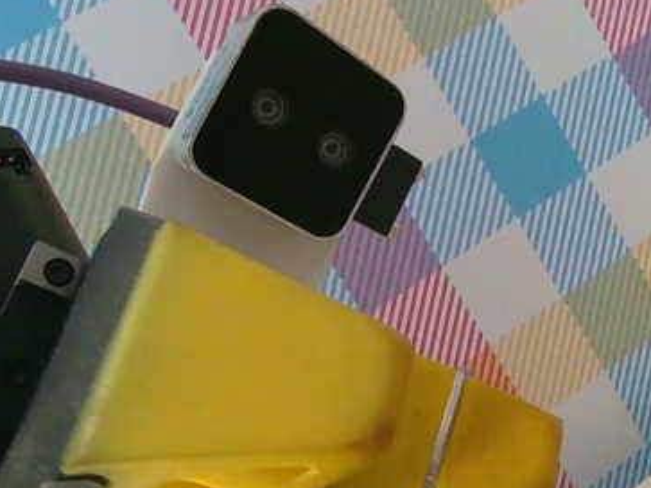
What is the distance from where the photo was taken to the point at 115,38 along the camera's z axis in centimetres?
63.7

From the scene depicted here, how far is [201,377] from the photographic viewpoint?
0.261 feet

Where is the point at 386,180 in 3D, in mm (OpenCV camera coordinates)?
(16, -16, 178)

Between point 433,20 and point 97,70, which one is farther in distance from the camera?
point 433,20

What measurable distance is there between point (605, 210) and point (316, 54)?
581 millimetres

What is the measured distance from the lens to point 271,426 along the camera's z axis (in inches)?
3.01

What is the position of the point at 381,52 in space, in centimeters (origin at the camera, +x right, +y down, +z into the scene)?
(5.3, -17.5, 66.3)

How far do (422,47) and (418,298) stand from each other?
23.4cm

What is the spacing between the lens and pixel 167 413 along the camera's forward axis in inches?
3.07

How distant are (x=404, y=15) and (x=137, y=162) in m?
0.278

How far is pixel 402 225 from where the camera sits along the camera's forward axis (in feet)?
2.134

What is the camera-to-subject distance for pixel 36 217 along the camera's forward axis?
212mm

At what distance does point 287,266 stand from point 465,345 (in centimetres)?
50.5

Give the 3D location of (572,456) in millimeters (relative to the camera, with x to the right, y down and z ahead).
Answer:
(240, 206, 651)

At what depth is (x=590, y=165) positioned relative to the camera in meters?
0.679

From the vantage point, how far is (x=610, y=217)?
677mm

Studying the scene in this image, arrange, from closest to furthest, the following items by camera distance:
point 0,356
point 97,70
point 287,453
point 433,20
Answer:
point 287,453 → point 0,356 → point 97,70 → point 433,20

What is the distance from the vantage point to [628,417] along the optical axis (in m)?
0.662

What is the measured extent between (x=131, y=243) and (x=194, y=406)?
30 millimetres

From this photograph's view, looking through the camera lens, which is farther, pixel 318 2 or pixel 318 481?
pixel 318 2

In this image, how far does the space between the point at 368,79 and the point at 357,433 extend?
0.113 meters

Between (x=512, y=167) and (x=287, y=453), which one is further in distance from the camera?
(x=512, y=167)

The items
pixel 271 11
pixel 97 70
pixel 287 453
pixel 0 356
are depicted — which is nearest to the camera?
pixel 287 453
